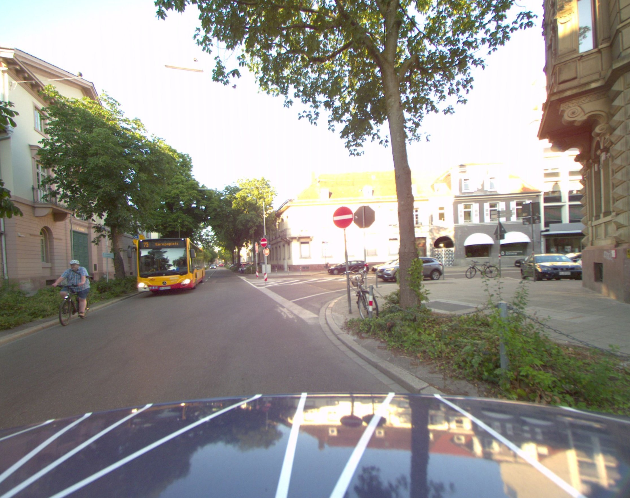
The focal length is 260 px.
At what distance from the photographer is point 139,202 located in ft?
57.1

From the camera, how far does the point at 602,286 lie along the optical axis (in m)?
7.04

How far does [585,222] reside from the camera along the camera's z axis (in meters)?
8.59

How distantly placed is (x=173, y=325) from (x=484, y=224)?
1369 inches

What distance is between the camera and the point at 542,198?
31.5 m

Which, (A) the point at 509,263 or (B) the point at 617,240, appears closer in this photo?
(B) the point at 617,240

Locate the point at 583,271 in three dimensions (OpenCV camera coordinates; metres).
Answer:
(8.63, 0.74, 8.66)

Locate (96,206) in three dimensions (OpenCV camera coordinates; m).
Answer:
(-12.36, -2.39, 14.21)

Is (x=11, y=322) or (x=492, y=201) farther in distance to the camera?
(x=492, y=201)

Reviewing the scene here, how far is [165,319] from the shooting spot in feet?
24.5

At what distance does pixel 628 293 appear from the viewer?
570 cm

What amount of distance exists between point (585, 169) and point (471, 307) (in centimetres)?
576

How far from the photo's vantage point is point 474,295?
352 inches

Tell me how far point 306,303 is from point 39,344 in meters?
7.37

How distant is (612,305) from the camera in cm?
628

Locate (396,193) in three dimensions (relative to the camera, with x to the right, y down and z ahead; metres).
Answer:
(1.56, -1.06, 5.16)

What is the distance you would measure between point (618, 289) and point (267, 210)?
98.4 feet

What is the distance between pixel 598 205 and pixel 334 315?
329 inches

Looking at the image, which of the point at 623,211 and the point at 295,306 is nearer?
the point at 623,211

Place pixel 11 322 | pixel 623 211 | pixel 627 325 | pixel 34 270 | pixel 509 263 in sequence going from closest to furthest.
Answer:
pixel 627 325 → pixel 623 211 → pixel 11 322 → pixel 34 270 → pixel 509 263

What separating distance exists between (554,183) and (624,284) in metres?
34.9

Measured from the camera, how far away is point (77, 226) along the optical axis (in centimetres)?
2152

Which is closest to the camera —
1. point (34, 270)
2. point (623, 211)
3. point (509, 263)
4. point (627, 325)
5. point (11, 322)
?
point (627, 325)
